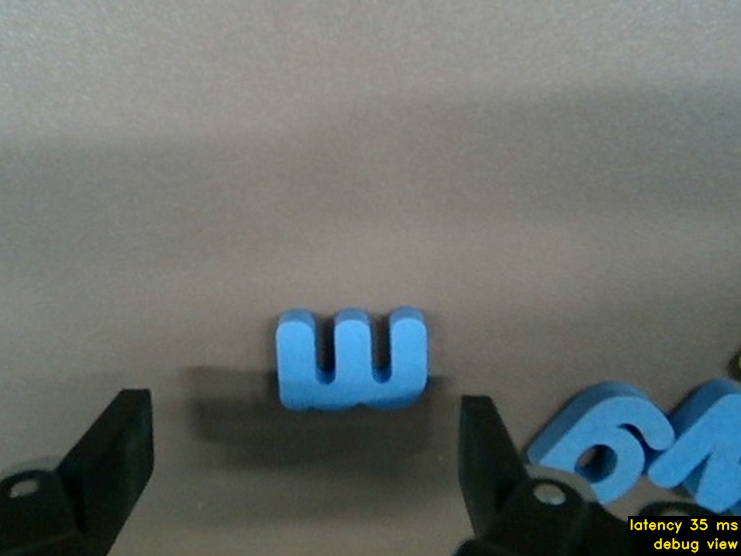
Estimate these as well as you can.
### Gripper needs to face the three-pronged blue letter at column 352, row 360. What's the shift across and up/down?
The offset is 12 mm to the right and 22 mm up.

